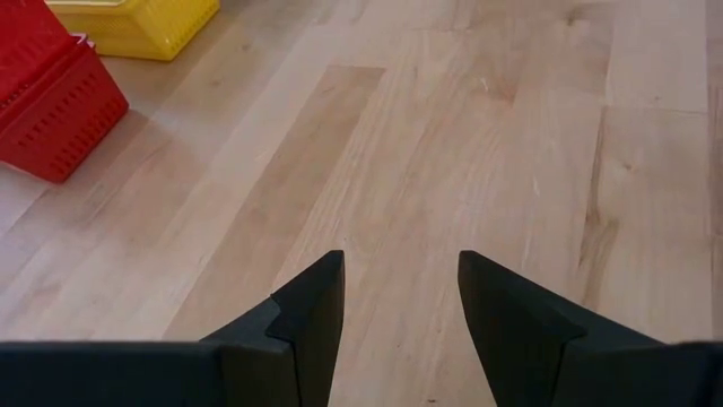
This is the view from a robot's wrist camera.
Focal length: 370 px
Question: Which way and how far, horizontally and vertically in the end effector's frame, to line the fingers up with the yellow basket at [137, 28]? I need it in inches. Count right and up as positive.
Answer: [-8.2, 3.7]

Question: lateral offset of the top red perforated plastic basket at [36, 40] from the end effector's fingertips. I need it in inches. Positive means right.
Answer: -9.0

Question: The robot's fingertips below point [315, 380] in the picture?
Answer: no

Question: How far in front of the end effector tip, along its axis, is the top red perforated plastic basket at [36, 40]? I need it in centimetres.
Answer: 16.7

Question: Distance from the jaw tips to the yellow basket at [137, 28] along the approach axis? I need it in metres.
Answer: 0.250

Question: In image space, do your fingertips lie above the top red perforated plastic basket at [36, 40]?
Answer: no

